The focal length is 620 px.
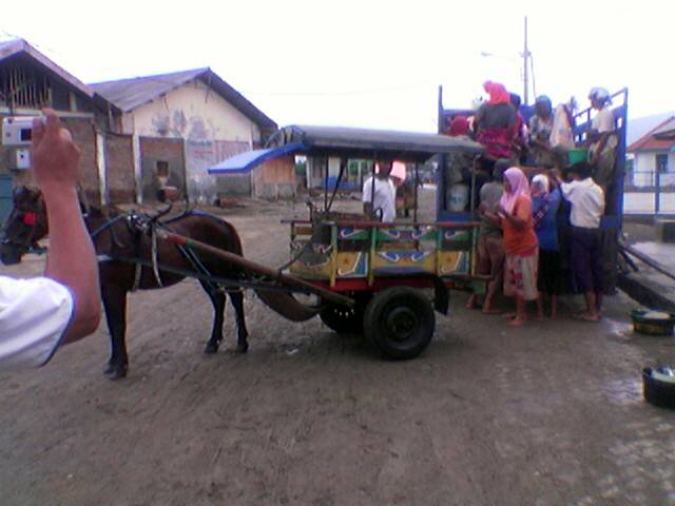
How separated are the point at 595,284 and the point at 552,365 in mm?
2240

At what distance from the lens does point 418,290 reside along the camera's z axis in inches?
238

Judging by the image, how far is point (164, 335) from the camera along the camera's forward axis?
6707 millimetres

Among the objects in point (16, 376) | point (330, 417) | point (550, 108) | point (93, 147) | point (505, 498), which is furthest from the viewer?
point (93, 147)

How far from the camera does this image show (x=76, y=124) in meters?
19.0

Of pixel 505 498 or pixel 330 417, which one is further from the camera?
pixel 330 417

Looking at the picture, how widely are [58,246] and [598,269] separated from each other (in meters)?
7.14

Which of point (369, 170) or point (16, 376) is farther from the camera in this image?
point (369, 170)

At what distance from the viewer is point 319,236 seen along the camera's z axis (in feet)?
19.5

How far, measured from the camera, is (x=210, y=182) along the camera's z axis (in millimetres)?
24938

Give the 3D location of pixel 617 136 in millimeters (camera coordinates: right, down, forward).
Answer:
(3604, -1500, 7961)

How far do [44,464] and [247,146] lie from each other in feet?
75.7

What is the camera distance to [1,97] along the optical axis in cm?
1666

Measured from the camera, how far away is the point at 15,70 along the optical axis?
1714 cm

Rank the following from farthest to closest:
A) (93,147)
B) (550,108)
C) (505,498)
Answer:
(93,147), (550,108), (505,498)

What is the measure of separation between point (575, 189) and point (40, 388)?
6037 mm

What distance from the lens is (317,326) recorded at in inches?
286

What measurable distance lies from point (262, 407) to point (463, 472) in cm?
168

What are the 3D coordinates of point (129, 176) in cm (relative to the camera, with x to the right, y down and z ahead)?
(-717, -263, 2130)

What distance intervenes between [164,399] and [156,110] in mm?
19404

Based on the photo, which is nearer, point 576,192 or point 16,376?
point 16,376

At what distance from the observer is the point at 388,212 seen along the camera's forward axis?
9.58 metres

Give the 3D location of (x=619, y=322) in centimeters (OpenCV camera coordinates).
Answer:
(338, 83, 742)
